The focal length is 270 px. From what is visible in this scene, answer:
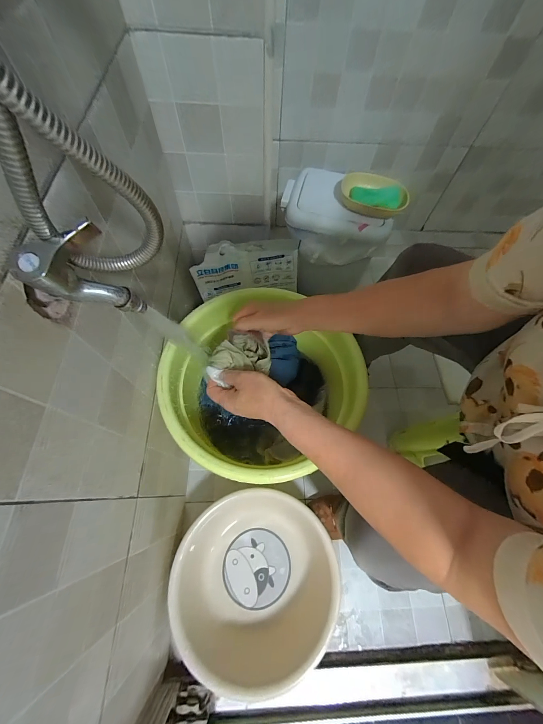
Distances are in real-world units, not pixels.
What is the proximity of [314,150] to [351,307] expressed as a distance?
752 mm

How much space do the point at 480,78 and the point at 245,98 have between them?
0.77m

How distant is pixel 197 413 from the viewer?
586 mm

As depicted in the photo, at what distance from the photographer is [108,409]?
336 mm

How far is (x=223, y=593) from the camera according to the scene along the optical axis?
56.7 centimetres

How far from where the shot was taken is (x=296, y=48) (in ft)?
2.40

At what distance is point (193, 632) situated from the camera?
490mm

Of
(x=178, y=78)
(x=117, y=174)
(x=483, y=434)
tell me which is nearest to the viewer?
(x=117, y=174)

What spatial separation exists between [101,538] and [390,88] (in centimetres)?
119.9

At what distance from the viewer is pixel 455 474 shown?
0.36 m

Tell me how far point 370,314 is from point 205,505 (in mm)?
587

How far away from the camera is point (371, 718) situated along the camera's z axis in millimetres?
469

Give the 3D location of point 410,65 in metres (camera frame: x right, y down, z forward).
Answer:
(0.376, -0.792, 0.751)

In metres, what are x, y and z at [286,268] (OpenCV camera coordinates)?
(0.041, -0.241, 0.717)

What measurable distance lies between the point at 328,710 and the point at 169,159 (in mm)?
1094

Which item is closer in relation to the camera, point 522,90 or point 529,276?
point 529,276

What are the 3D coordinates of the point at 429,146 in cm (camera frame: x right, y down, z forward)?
(50.8, -68.6, 88.2)

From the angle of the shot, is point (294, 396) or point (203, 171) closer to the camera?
point (294, 396)

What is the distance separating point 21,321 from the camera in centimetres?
22.0

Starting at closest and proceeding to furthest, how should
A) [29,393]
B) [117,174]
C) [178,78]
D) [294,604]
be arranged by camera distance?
[117,174] → [29,393] → [178,78] → [294,604]

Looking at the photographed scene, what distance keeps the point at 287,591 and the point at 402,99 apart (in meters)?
1.32

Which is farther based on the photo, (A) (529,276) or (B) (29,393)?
(A) (529,276)

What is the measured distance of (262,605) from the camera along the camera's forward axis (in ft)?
1.85
